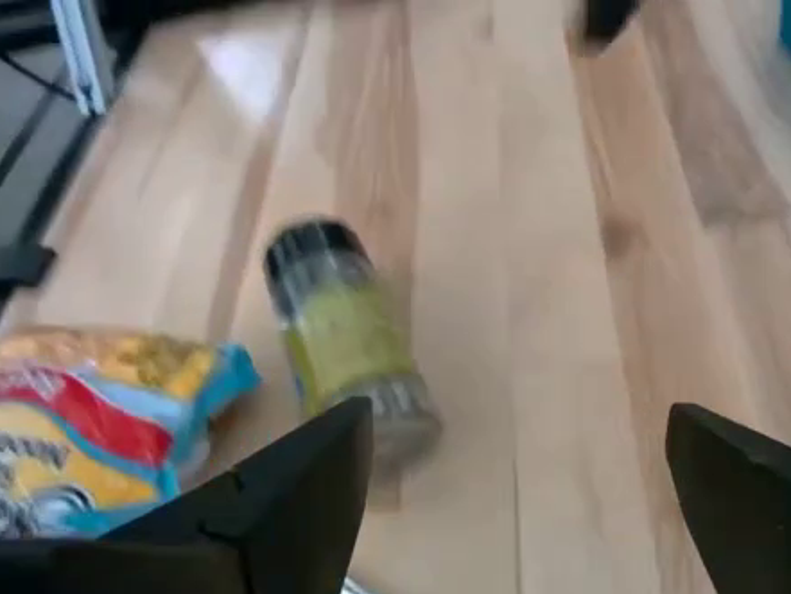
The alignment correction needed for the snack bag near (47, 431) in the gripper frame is sixteen centimetres to the left and five centimetres down.
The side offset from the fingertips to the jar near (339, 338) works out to six centimetres to the left.
